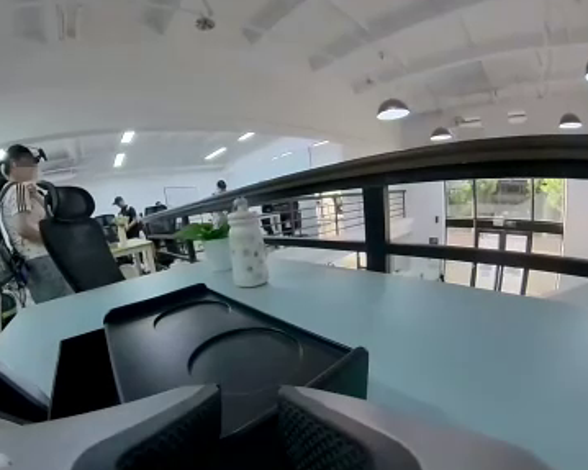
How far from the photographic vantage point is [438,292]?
420 mm

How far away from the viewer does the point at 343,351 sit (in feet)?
0.486

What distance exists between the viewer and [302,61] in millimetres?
4093

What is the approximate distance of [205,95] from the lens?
10.134 feet

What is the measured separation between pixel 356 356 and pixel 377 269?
0.558m

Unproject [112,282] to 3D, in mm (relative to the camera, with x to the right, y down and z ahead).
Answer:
(-755, 189, 846)

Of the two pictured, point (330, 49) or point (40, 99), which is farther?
point (330, 49)

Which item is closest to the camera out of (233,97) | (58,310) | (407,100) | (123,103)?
(58,310)

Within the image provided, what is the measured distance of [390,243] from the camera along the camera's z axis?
2.118ft

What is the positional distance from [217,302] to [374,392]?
19.0 cm

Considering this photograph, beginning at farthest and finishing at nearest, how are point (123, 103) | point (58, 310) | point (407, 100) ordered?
point (407, 100)
point (123, 103)
point (58, 310)

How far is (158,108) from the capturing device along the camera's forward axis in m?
2.678

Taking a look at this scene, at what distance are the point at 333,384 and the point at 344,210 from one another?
16.543 feet

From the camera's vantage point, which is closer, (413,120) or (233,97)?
(233,97)

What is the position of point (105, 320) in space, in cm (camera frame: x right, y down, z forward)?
(-20.7, 9.3, 21.4)

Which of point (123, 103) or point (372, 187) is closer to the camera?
point (372, 187)

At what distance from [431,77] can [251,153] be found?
411.8 centimetres

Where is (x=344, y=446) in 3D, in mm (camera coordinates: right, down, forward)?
(18, 63, 60)

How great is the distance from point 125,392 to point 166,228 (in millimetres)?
3090

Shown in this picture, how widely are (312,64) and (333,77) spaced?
0.604 metres

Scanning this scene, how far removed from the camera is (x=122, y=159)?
426.4cm

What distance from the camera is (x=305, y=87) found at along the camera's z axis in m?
4.239

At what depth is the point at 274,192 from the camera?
90.7cm
